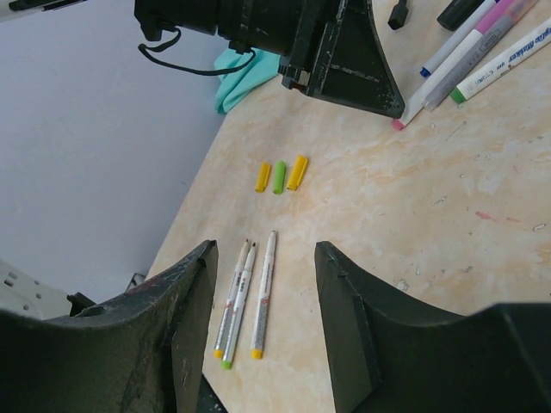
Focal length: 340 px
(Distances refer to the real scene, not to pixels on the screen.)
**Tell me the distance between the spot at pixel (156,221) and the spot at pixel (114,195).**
97 millimeters

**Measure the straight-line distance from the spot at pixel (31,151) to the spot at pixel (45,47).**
181 millimeters

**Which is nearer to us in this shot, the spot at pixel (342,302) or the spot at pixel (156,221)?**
The spot at pixel (342,302)

